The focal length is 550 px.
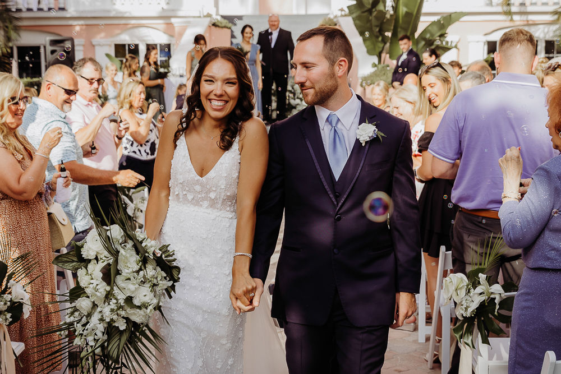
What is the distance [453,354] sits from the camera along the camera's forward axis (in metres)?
4.03

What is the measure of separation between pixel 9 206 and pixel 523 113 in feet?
11.6

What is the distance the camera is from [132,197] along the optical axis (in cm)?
668

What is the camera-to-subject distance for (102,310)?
2.35 metres

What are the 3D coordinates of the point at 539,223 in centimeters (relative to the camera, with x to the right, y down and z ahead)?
(116, 16, 246)

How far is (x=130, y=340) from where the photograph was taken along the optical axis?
2.45 m

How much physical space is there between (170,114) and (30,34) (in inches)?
907

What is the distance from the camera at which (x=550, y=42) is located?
21.8m

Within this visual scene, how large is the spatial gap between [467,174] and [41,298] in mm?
3134

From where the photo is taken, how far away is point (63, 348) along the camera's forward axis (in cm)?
227

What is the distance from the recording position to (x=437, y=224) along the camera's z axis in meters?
4.79

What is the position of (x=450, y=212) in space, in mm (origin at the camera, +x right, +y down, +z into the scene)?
(1474, 224, 4762)

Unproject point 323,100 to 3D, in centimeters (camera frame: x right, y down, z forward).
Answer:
(22, -44, 276)

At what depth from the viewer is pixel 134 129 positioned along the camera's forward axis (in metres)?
7.04

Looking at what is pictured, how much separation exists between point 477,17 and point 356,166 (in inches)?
833

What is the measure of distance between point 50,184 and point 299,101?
1197 centimetres

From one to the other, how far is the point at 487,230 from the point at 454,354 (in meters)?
1.02

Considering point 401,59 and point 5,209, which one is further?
point 401,59

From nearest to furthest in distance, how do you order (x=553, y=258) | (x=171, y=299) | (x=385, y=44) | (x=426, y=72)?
(x=553, y=258), (x=171, y=299), (x=426, y=72), (x=385, y=44)

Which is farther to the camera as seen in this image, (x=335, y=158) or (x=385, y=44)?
(x=385, y=44)

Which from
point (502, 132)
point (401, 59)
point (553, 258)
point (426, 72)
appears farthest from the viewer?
point (401, 59)

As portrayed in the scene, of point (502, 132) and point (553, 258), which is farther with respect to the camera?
point (502, 132)

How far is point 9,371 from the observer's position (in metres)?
2.56
